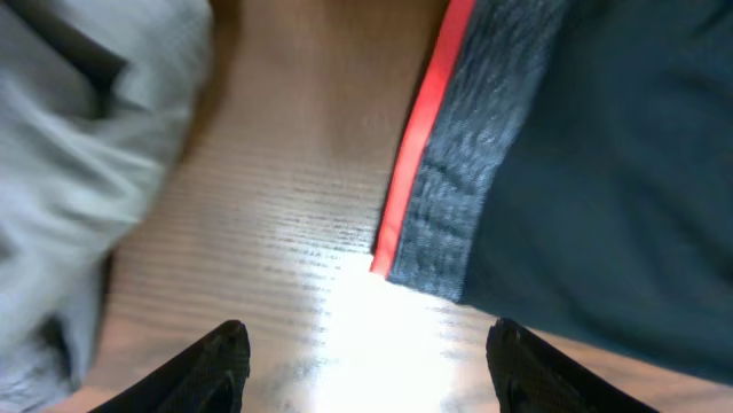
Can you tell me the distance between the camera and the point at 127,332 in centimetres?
20.8

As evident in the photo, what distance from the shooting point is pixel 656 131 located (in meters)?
0.170

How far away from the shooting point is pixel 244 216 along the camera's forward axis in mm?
186

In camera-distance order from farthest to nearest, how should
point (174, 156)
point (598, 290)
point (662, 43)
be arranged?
point (598, 290), point (662, 43), point (174, 156)

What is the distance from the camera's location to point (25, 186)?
0.386 ft

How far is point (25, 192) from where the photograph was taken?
0.118 metres

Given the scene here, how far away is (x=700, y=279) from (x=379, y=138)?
184 mm

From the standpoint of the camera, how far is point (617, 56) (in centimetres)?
16.1

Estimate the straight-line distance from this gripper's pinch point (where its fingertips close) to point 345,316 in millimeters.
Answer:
111

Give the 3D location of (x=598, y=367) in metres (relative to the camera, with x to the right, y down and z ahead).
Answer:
(0.132, 0.092, 0.211)

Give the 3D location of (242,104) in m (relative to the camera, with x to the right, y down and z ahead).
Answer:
(-0.058, -0.047, 0.170)

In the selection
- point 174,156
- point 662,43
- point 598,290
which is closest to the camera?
point 174,156

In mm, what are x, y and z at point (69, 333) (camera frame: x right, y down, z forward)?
(-156, 66, 191)

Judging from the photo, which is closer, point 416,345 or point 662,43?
point 662,43

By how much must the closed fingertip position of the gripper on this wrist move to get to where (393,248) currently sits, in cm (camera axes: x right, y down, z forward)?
(1.3, -1.3, 9.4)

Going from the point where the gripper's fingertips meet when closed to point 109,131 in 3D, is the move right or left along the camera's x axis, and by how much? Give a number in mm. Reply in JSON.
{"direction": "left", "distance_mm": 77}

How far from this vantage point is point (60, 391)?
0.197 metres

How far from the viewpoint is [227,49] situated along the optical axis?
0.534 feet

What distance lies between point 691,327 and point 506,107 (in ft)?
0.535

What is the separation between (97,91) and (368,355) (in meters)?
0.175

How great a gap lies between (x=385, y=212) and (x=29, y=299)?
5.74 inches

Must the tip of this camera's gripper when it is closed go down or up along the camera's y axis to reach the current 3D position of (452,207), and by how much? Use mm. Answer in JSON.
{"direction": "up", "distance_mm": 34}

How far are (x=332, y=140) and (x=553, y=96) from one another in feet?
0.336

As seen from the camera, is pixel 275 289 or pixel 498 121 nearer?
pixel 498 121

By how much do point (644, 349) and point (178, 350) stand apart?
264 millimetres

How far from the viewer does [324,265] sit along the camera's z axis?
0.635 feet

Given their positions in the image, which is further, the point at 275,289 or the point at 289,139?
the point at 275,289
